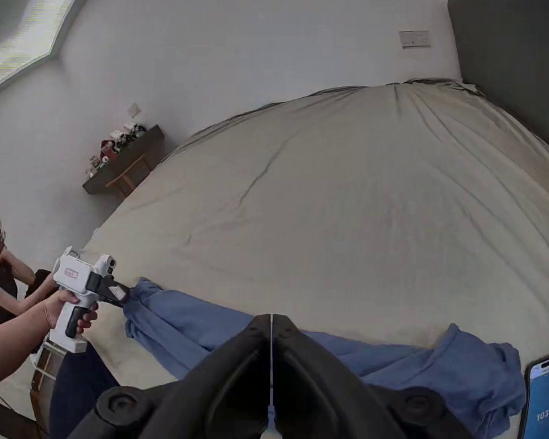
(1) What's the camera depth reading for pixel 172,116? Roughly is fine.
Solution: 1.5 metres.
(2) Now find how far pixel 132,131 is from pixel 172,116. Roughly is fine.
Solution: 0.4 metres.
(3) Tell me which of pixel 132,131 and pixel 367,83 sits nearer to the lens.
Solution: Pixel 367,83.
